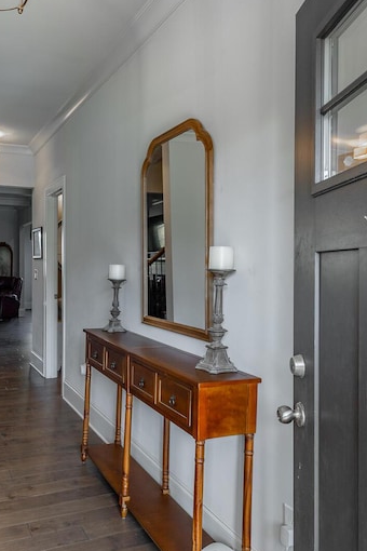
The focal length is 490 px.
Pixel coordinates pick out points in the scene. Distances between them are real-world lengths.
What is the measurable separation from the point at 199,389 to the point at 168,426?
85cm

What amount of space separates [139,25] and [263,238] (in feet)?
5.89

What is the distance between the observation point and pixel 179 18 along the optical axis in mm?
2569

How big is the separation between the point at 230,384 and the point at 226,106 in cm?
118

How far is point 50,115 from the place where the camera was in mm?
4747

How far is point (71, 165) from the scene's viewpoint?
14.6ft

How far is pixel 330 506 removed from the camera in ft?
4.12

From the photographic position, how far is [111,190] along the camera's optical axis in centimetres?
352

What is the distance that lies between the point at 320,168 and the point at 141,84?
2.00m

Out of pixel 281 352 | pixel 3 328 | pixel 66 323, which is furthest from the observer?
pixel 3 328

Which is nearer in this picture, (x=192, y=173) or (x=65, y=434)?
(x=192, y=173)

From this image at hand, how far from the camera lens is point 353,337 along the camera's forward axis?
1.16 meters

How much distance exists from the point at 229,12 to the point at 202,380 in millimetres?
1577

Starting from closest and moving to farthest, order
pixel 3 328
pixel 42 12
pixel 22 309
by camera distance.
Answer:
pixel 42 12, pixel 3 328, pixel 22 309

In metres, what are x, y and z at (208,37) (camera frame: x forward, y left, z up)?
(2.32, -0.11, 1.12)

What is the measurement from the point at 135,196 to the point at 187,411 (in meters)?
1.61

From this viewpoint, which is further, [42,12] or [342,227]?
[42,12]

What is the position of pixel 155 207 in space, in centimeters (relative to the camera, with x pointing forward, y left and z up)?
(282, 17, 39)

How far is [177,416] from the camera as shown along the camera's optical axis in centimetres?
202

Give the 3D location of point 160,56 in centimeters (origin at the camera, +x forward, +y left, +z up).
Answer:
(278, 14, 125)

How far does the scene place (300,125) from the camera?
4.73 ft

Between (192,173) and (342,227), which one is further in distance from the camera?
(192,173)

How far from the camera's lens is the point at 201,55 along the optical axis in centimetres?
238
